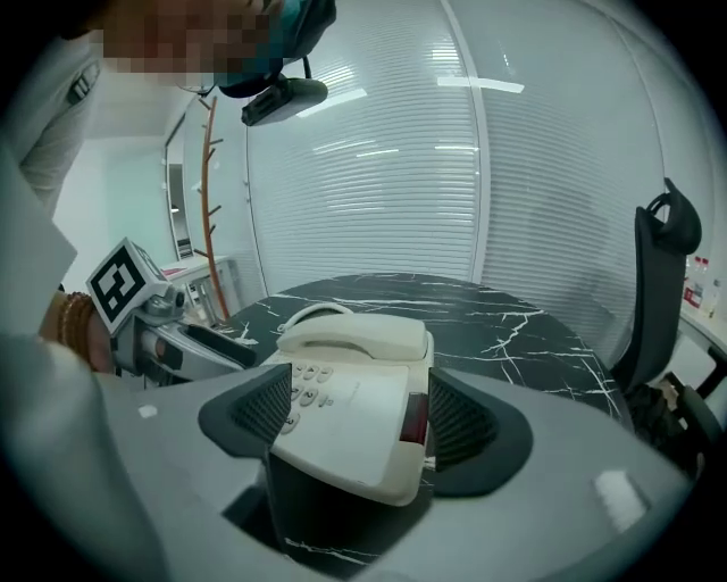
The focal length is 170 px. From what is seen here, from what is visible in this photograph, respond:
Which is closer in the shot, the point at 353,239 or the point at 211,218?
the point at 353,239

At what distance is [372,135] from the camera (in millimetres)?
495

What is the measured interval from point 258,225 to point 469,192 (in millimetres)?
979

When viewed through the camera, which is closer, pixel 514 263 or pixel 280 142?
pixel 514 263

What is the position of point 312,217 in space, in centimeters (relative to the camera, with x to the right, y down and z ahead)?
(-21.7, -29.9, 69.6)

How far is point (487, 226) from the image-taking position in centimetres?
44.6

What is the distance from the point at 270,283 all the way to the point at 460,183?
40.58 inches

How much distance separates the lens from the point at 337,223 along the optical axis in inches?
26.26

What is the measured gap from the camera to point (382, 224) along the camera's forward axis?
60.8 cm

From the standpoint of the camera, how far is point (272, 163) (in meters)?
0.658

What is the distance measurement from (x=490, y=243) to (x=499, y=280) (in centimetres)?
13.5

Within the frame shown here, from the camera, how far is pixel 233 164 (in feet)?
2.378

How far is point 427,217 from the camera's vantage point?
541mm

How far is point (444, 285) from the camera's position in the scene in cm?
47.7

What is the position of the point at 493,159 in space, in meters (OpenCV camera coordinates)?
(0.407, -0.397, 0.384)

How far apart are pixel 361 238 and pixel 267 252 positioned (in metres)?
0.561

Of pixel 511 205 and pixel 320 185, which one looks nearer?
pixel 511 205

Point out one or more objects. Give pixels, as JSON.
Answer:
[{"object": "table", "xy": [534, 331]}]
